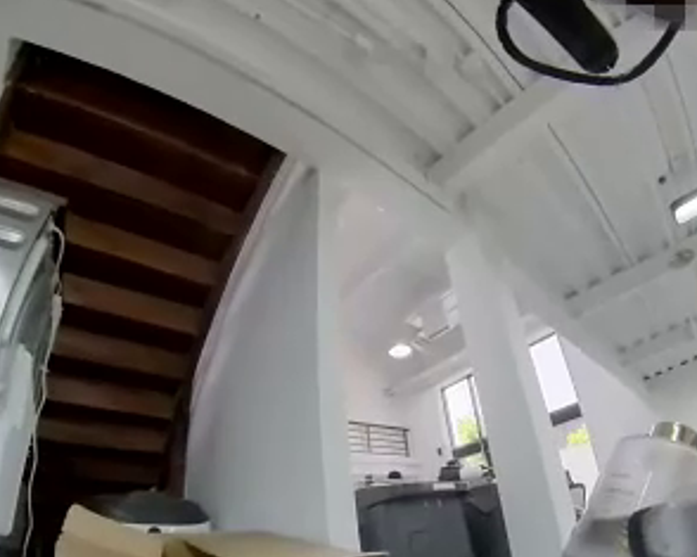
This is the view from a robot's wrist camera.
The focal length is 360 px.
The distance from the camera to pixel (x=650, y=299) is 3.011 m.
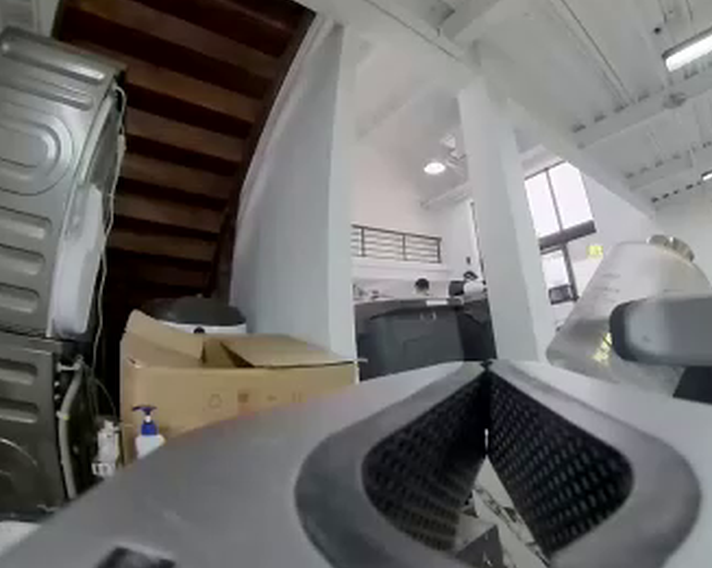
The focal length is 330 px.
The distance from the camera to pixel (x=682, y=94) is 1.358 m.
